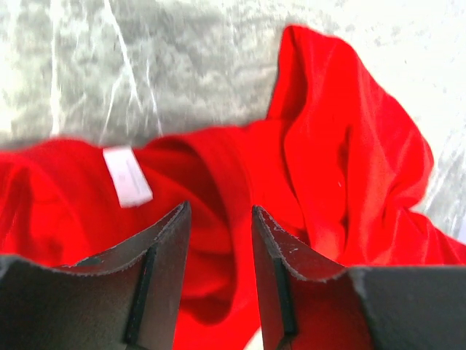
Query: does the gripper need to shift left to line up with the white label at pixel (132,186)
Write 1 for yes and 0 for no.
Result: 1
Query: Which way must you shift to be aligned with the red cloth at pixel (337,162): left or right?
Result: Right
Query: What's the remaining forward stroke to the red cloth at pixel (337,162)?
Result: Around 6.4 centimeters
